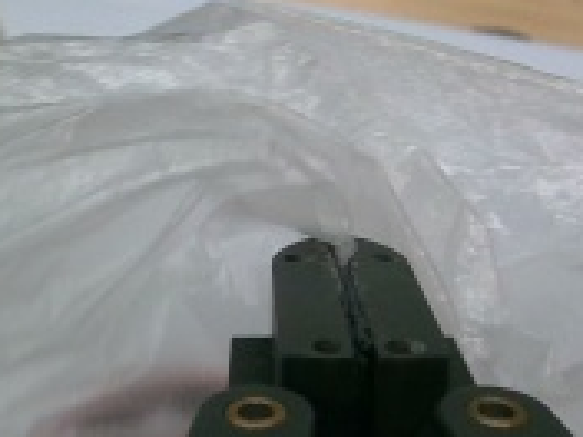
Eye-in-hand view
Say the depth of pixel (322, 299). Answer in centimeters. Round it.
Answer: 9 centimeters.
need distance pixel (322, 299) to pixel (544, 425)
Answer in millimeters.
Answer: 33 millimeters.
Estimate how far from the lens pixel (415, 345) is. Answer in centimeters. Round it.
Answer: 8 centimeters.
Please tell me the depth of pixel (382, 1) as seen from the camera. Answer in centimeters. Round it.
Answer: 41 centimeters.
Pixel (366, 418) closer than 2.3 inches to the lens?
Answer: No.
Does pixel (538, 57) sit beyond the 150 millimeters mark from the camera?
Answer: Yes.
